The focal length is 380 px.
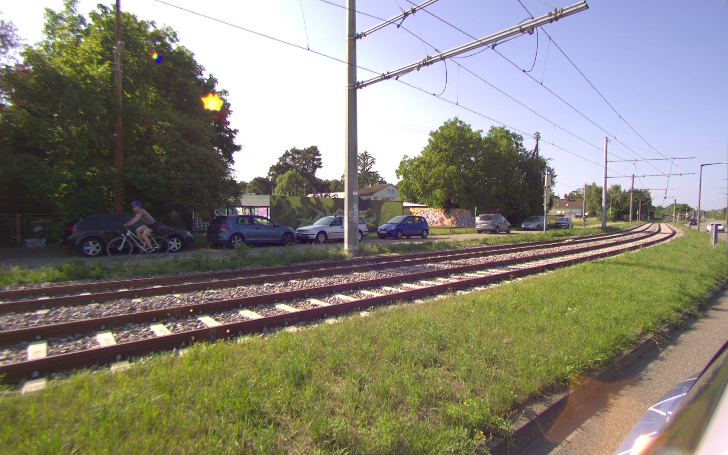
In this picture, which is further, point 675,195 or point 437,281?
point 675,195

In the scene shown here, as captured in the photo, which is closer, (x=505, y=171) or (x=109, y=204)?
(x=109, y=204)

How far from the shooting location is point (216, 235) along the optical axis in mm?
15667

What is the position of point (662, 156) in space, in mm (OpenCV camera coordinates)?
(31277, -6603, 38768)

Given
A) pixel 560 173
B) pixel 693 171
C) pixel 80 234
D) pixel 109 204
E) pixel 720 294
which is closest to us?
pixel 720 294

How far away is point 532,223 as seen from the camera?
4030cm

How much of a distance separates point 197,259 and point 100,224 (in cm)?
390

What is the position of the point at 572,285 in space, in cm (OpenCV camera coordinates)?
(388, 109, 683)

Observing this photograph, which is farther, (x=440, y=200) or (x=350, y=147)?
(x=440, y=200)

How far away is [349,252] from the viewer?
1344cm

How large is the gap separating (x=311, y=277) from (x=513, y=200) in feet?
136

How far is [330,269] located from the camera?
11120 mm

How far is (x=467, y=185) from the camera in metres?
45.3

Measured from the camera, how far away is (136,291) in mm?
6883

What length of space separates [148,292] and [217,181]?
42.7 ft

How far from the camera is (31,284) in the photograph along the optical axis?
7.63 m

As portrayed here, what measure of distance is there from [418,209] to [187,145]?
42.5 metres

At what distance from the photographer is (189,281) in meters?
8.85

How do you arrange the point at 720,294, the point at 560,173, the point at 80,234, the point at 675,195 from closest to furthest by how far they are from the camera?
the point at 720,294 → the point at 80,234 → the point at 560,173 → the point at 675,195

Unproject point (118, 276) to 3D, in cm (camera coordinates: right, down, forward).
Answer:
(-556, 120, 870)

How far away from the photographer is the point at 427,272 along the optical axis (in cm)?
952

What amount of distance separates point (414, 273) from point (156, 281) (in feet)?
20.5

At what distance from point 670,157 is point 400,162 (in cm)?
2901
